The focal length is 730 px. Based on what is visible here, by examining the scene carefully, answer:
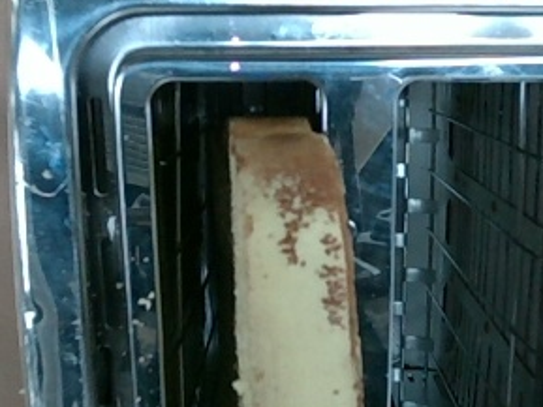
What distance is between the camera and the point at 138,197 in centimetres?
16.0

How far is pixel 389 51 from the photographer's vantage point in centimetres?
15.1

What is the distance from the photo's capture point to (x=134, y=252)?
0.535 ft

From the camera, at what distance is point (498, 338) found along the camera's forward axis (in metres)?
0.208

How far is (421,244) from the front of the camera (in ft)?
0.898

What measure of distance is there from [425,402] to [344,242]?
0.183m

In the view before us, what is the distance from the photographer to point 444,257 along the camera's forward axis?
0.268 metres

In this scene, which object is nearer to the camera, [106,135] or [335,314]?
[335,314]

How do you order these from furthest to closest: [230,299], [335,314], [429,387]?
[429,387]
[230,299]
[335,314]

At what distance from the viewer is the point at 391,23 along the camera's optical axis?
14.8 centimetres

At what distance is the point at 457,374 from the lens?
25.8cm

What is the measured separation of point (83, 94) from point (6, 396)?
0.259 m

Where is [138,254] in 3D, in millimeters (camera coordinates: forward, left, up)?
(163, 29, -11)

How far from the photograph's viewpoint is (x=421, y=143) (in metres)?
0.269

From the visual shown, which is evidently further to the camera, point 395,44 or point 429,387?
point 429,387

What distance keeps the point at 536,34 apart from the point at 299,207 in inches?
2.57

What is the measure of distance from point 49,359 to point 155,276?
30mm

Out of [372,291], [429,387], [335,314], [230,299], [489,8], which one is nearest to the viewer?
[335,314]

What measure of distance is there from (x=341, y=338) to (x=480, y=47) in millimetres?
71

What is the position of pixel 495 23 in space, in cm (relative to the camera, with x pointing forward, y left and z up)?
(14.7, -4.6, 3.7)

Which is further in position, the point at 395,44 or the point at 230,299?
the point at 230,299

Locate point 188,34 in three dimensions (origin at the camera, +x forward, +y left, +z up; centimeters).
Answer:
(15.1, 1.7, 3.5)

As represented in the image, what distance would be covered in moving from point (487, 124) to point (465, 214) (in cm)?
3.8
